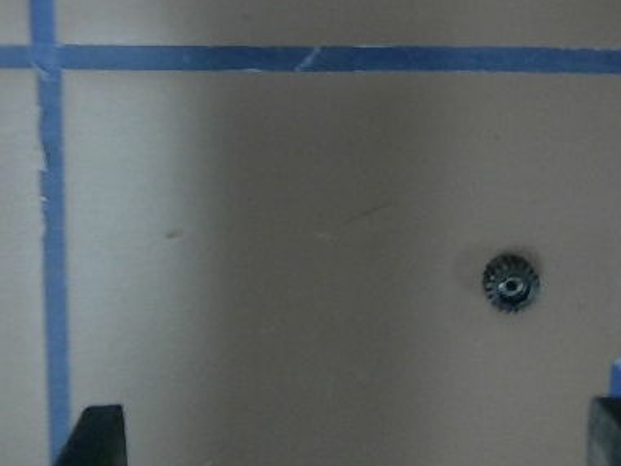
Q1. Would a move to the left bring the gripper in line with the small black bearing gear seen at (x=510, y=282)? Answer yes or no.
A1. No.

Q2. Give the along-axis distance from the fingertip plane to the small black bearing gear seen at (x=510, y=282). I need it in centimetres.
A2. Something like 12.0 cm.

